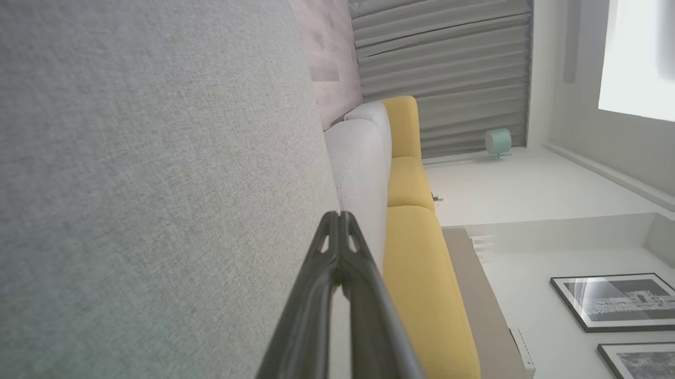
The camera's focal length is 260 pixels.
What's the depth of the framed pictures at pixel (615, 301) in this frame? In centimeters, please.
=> About 135.3 centimeters from the camera.
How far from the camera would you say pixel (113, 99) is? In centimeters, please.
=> The camera is 11.3 centimeters from pixel (113, 99).
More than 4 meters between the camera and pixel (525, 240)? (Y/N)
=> N
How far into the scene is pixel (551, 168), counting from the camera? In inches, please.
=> Looks like 101.2 inches.
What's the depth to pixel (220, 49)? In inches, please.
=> Pixel (220, 49) sits about 7.2 inches away.
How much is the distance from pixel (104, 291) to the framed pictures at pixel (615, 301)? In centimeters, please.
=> My estimate is 215.1 centimeters.
